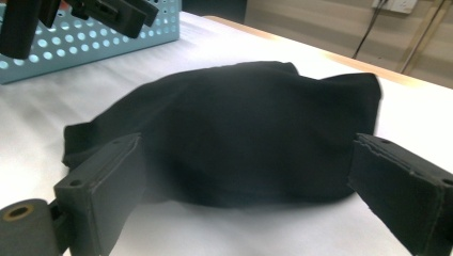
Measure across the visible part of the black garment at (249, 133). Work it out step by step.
True span ≈ 25.0 cm
Edges: (64, 133), (355, 133)
Span in the image = 355 - 64 = 291 px
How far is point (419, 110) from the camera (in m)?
0.28
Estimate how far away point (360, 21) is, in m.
1.23
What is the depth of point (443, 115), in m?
0.27
